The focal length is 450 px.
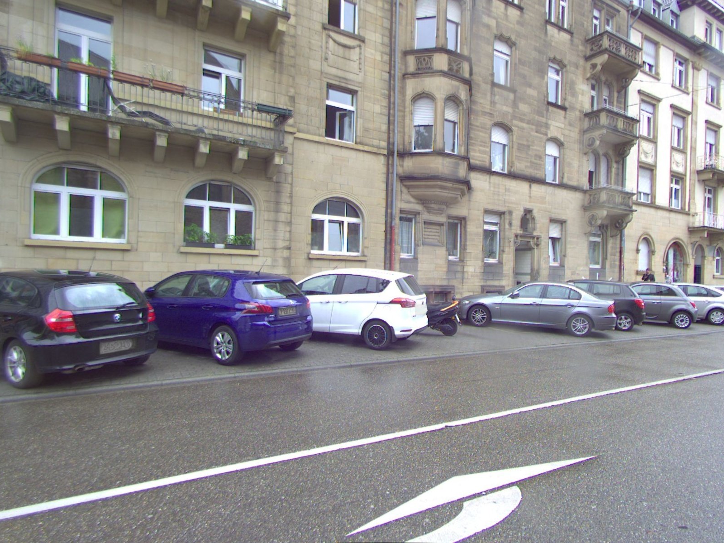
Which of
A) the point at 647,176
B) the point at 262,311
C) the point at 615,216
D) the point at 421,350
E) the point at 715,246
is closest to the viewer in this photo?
the point at 262,311

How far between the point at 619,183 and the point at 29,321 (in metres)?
25.7

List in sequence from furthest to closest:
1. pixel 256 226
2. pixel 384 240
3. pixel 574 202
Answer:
pixel 574 202 > pixel 384 240 > pixel 256 226

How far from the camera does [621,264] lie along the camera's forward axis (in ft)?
77.4

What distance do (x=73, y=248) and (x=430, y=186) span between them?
1107 cm

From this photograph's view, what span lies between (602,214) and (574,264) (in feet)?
11.2

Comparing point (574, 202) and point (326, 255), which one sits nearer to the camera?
point (326, 255)

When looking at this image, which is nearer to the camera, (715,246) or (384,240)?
(384,240)

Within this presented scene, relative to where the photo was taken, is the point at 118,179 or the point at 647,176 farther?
the point at 647,176

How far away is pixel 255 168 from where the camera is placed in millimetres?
13391

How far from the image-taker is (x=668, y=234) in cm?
2604

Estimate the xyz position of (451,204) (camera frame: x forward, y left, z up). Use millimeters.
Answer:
(17716, -3595, 2594)

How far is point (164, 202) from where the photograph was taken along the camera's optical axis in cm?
1225

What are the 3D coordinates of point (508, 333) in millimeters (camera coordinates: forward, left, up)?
(11341, -3796, -1548)

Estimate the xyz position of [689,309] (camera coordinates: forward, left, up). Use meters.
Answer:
(14.93, -11.40, -1.27)

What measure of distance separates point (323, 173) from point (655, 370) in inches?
430

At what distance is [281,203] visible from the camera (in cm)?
1380

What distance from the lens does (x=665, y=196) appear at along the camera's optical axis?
85.5 ft

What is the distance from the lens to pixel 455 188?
54.7 ft

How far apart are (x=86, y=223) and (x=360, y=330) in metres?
7.70

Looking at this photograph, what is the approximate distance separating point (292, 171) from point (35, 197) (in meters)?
6.69

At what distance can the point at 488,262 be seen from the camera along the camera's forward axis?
738 inches

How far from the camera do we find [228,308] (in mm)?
7336
